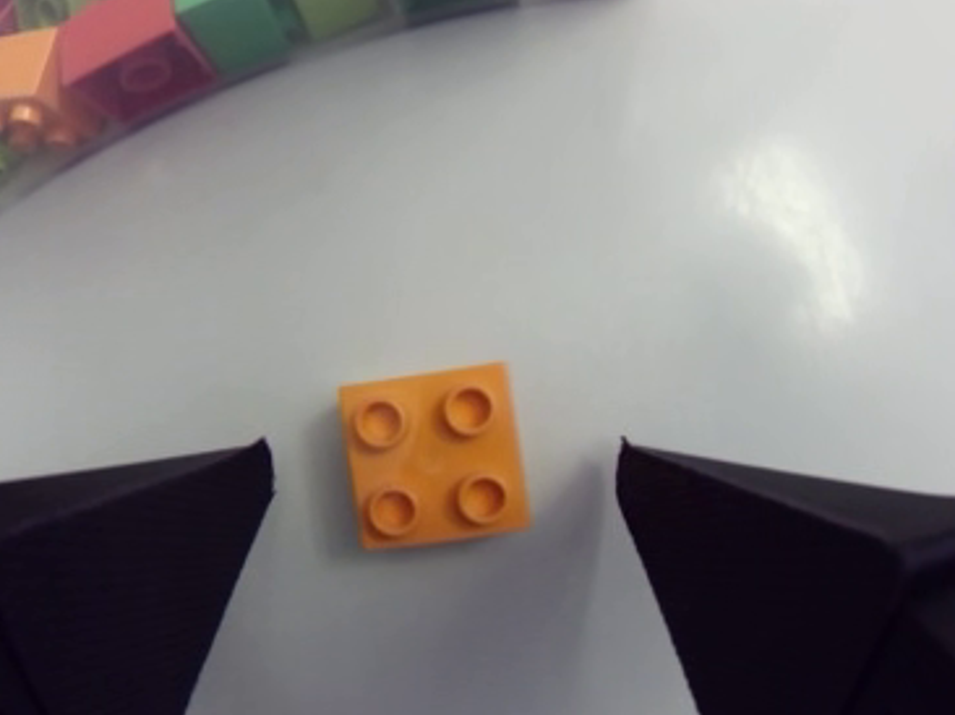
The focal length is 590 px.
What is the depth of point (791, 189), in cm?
12.6
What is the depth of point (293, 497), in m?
0.122
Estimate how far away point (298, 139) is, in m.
0.137
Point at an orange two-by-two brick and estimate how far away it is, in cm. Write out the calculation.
Position in the image: (434, 460)
Edges: (347, 471), (518, 445)
Span in pixels = sqrt((518 - 347)^2 + (471 - 445)^2) = 173 px
Real span: about 3.1 cm
Distance from the camera = focal length * real span / span in pixels = 590 * 3.1 / 173 = 10.6 cm
